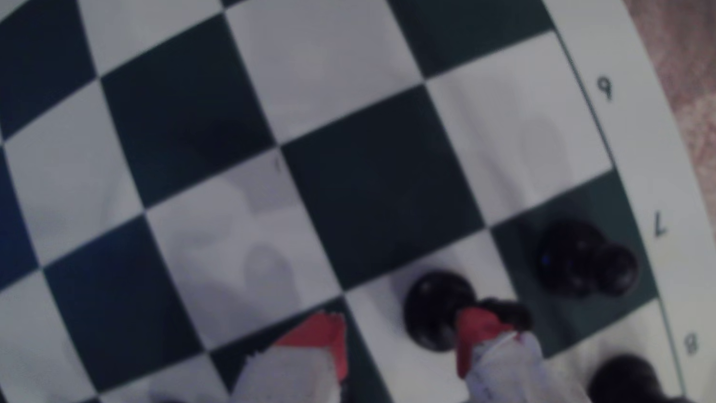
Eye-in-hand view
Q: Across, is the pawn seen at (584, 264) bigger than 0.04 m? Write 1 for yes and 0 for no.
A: 0
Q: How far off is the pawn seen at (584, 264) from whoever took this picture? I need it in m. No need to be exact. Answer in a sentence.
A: From where the picture was taken, the pawn seen at (584, 264) is about 0.12 m away.
